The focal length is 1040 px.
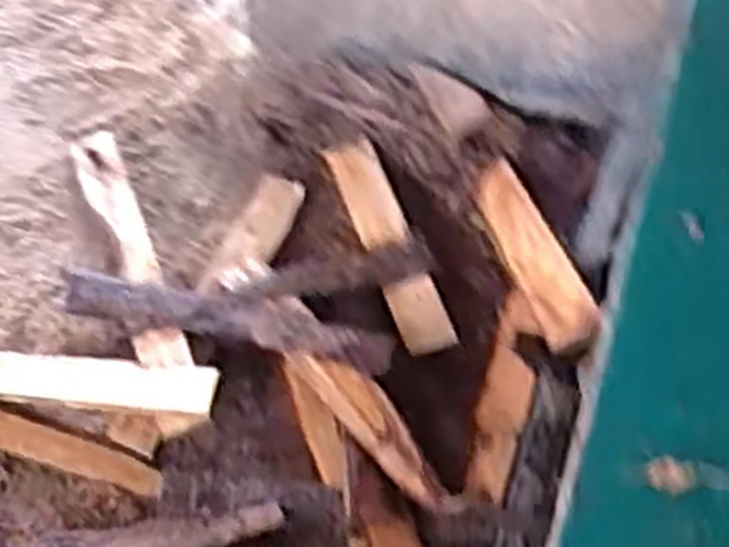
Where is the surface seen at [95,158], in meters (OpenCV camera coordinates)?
(-0.463, -0.198, 1.752)

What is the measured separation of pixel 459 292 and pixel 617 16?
0.45 meters

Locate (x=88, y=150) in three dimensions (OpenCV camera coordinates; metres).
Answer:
(-0.475, -0.213, 1.752)

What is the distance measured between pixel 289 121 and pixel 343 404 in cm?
55.4

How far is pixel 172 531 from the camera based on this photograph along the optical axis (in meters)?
1.37

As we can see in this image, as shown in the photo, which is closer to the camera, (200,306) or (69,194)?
(200,306)

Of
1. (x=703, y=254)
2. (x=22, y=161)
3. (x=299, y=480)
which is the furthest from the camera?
(x=22, y=161)

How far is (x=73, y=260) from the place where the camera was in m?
1.64

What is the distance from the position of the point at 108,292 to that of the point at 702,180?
1.12 meters

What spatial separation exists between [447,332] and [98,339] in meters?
0.53

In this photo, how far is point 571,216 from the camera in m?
1.52

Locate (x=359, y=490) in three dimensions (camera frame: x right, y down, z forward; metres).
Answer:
(-0.008, 0.293, 1.397)

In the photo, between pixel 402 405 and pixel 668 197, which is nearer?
pixel 668 197

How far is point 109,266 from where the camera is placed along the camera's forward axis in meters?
1.61

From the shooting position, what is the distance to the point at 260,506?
1.39 m

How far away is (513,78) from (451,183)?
190 millimetres

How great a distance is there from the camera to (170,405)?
1.43 metres

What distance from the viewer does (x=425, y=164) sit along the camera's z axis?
1.74 meters

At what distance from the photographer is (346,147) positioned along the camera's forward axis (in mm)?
1742

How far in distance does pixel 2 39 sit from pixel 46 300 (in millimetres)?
591

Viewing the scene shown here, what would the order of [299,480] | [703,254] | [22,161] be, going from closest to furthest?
[703,254] < [299,480] < [22,161]

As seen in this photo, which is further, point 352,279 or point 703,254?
point 352,279

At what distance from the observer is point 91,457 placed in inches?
56.85
